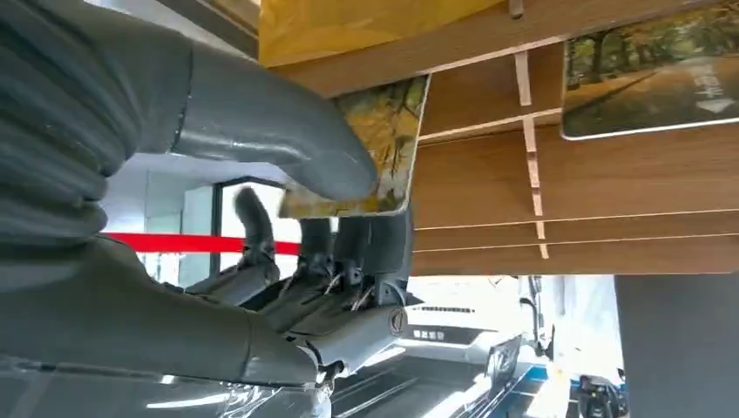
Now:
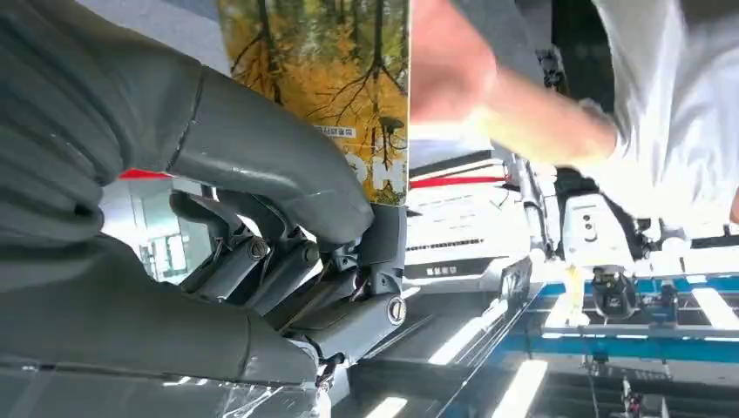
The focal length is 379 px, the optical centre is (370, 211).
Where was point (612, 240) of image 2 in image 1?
[600, 352]
